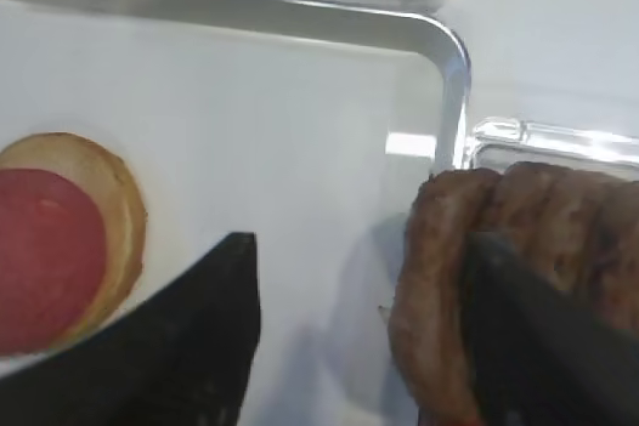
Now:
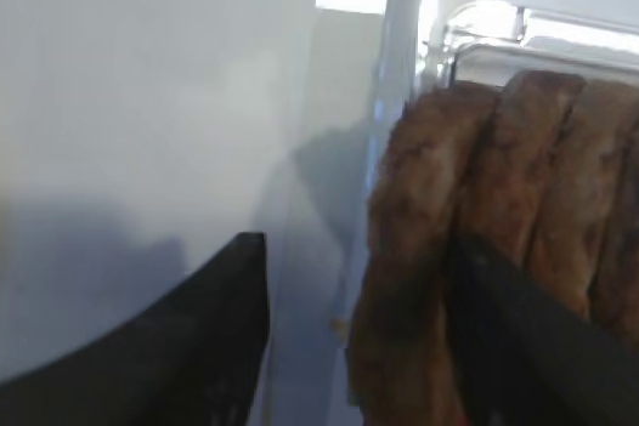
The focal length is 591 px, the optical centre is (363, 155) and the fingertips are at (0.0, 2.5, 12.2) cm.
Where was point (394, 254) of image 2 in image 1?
[419, 257]
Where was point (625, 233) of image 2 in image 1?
[592, 266]
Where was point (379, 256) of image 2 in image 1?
[409, 259]
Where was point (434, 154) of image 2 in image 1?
[445, 200]
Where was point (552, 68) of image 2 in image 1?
[547, 161]
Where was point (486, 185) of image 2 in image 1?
[484, 228]
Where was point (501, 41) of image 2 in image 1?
[509, 143]
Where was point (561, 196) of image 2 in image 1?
[541, 237]
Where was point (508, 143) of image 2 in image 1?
[501, 202]
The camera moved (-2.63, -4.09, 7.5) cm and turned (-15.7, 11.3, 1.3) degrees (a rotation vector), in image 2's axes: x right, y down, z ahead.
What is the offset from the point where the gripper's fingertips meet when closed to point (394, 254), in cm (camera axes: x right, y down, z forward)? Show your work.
Match in image 1: (419, 257)
Lens distortion: small
Corrected for the turn = (419, 257) rotated by (15.7, -11.3, -1.3) degrees = (302, 93)
Parallax in y = 93 - 254 = -161 px
Pixels from centre = 93 - 155 = -62 px
Depth = (focal length × move down - pixels from centre × move ahead) / parallax = (591 × (-4.09) - (-62) × 7.5) / (-161) = (-2417.19 - (-465)) / (-161) = -1952.19 / (-161) = 12.1 cm
Right of the camera = (x - centre x) × depth / focal length = (394 - 363) × 12.1 / 591 = 0.6 cm
Down from the camera = (y - centre y) × depth / focal length = (254 - 155) × 12.1 / 591 = 2.0 cm
Offset = (right, down, depth) - fingertips = (0.6, 2.0, 12.1) - (0.0, 2.5, 12.2) = (0.6, -0.5, -0.1) cm
Is that point where the fingertips would close? yes
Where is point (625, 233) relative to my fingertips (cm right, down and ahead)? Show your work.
Match in image 1: (592, 266)
Lens distortion: small
Corrected for the turn = (592, 266) rotated by (15.7, -11.3, -1.3) degrees = (464, 97)
Parallax in x = 464 - 625 = -161 px
Pixels from centre = 464 - 363 = 101 px
Depth = (focal length × move right - pixels from centre × move ahead) / parallax = (591 × (-2.63) - 101 × 7.5) / (-161) = (-1554.33 - 757.5) / (-161) = -2311.83 / (-161) = 14.4 cm
Right of the camera = (x - centre x) × depth / focal length = (625 - 363) × 14.4 / 591 = 6.4 cm
Down from the camera = (y - centre y) × depth / focal length = (233 - 155) × 14.4 / 591 = 1.9 cm
Offset = (right, down, depth) - fingertips = (6.4, 1.9, 14.4) - (0.0, 2.5, 12.2) = (6.4, -0.6, 2.2) cm
Is that point where the fingertips would close? no
